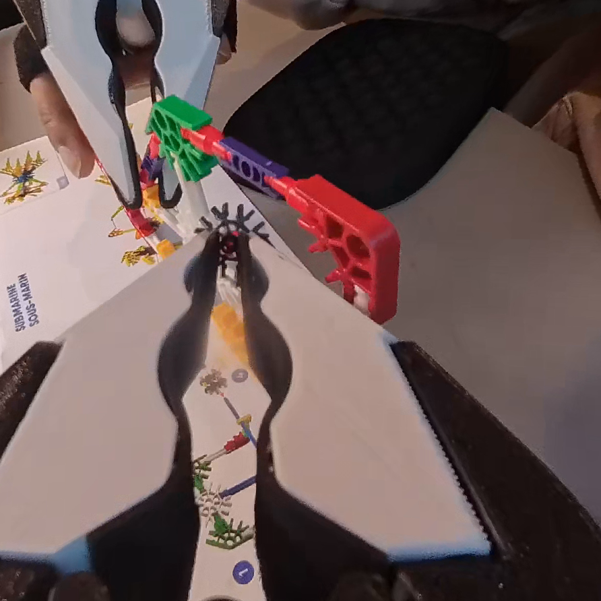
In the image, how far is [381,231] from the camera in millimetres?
123

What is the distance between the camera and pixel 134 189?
0.188 m

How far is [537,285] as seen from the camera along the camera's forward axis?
23.9cm

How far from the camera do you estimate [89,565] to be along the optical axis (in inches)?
2.40

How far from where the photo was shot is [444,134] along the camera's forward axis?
0.952ft

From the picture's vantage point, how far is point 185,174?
0.168 m

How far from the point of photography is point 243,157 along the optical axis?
141 millimetres

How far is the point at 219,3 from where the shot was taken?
19.9cm

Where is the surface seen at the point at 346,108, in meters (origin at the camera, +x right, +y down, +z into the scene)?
(0.023, -0.108, 0.309)

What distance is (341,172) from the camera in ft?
0.903
